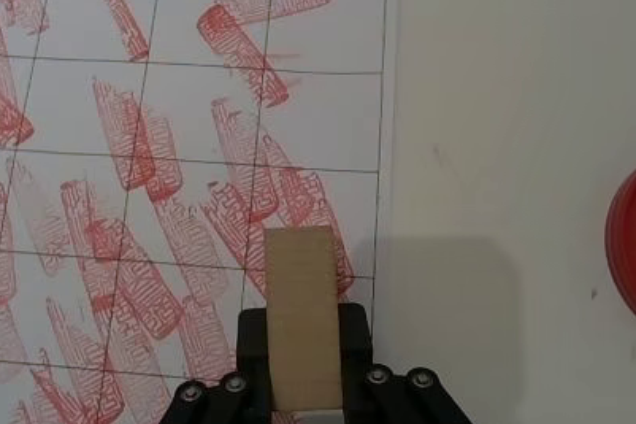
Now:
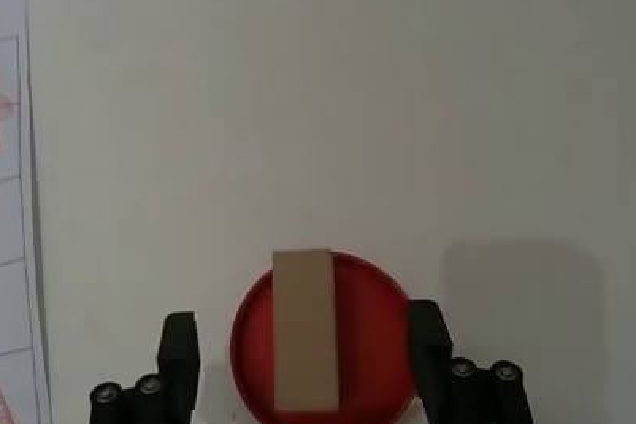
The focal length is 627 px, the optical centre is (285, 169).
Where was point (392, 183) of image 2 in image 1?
out of view
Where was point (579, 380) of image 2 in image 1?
out of view
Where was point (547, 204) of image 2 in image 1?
out of view
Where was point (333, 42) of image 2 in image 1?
out of view
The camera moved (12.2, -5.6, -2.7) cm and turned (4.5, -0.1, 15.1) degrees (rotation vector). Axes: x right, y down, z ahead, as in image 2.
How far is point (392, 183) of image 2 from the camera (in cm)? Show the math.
Same point in image 1: out of view, so can't triangulate
Estimated depth ≈ 23.0 cm
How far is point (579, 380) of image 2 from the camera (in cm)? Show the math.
Same point in image 1: out of view, so can't triangulate
Estimated depth ≈ 20.3 cm
